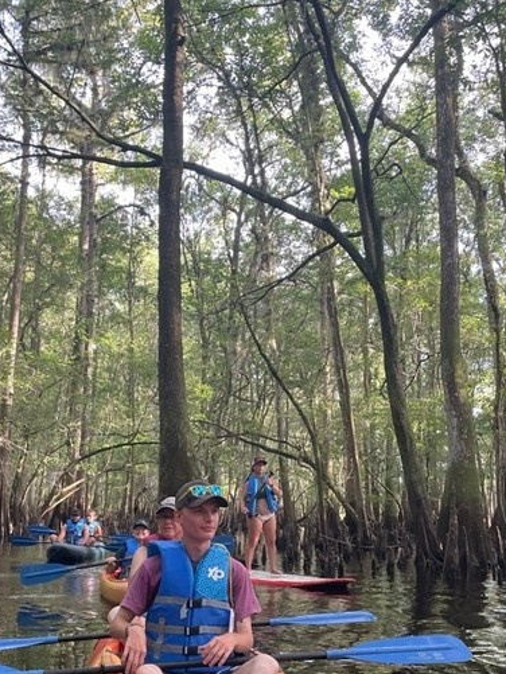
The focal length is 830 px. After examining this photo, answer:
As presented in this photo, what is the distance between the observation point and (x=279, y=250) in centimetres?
2266

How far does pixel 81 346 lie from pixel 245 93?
914 cm

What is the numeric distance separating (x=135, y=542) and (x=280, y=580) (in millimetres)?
1936

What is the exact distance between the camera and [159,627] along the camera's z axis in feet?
11.0

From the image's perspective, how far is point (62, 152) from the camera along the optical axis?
36.0 ft

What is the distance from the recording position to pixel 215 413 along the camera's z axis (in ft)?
62.8

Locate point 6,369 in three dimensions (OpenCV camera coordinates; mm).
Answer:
(-5432, 709, 18039)

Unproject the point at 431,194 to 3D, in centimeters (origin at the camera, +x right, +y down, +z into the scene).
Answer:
(436, -348, 2111)

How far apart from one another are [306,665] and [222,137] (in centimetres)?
1648

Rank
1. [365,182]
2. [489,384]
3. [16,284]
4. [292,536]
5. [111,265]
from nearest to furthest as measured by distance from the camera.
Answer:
[365,182]
[292,536]
[16,284]
[111,265]
[489,384]

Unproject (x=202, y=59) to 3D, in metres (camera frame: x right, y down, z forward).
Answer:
(-0.74, -3.95, 12.24)

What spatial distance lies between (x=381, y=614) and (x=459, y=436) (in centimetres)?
412

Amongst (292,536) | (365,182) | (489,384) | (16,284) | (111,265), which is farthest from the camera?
(489,384)

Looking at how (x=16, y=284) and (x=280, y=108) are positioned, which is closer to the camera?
(x=280, y=108)

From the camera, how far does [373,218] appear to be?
31.8ft

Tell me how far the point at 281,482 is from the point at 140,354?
10.2 meters

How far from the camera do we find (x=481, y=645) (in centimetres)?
556

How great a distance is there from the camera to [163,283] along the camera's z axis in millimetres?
10962

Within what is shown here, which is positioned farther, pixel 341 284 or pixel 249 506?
pixel 341 284

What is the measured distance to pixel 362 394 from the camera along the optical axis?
2258cm

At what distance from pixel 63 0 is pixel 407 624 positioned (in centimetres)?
944

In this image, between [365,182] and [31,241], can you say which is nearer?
[365,182]

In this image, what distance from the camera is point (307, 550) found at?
13.2 metres
